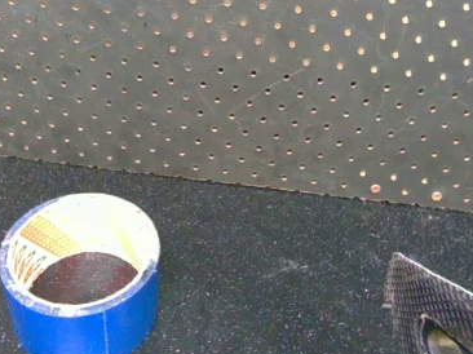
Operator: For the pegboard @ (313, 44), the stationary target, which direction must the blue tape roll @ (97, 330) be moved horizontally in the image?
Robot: Right
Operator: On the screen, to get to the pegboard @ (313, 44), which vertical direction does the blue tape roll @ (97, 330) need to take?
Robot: Up
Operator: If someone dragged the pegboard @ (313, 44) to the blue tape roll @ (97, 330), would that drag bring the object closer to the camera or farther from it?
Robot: Closer
